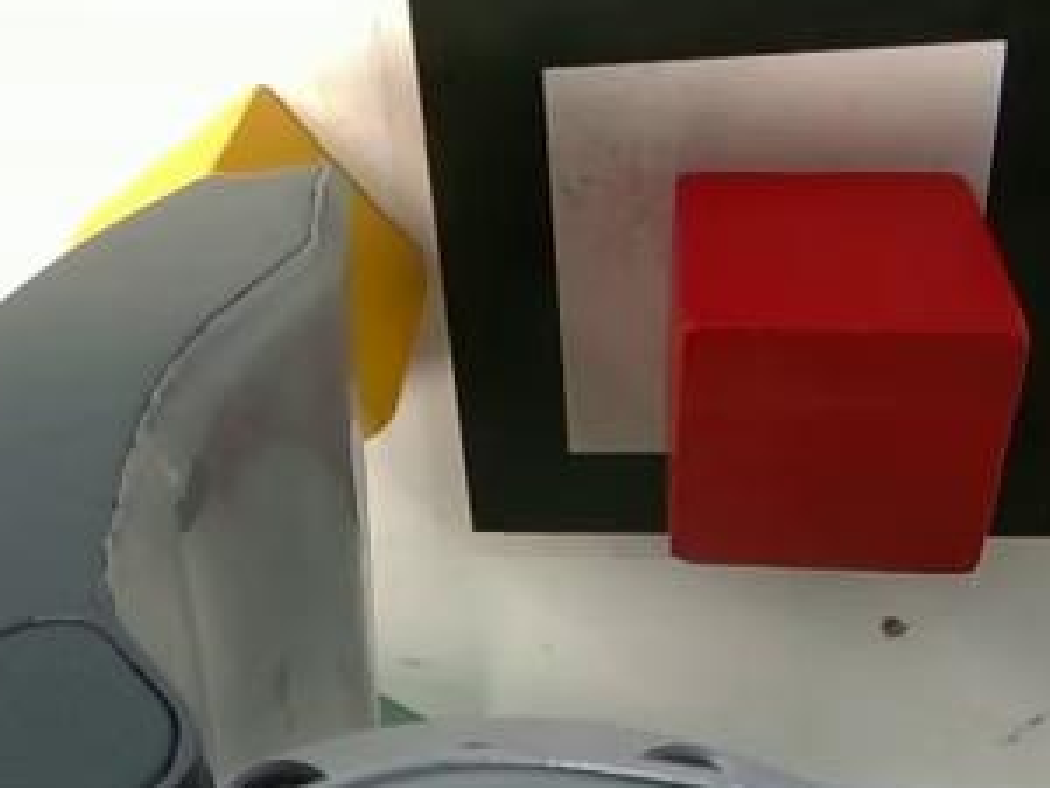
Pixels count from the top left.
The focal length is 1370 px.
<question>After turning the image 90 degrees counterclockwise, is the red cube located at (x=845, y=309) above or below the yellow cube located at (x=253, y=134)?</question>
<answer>Above.</answer>
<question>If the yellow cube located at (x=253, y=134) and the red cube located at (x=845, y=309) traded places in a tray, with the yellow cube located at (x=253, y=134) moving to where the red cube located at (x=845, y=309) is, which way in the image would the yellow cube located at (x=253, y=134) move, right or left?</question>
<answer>Right.</answer>
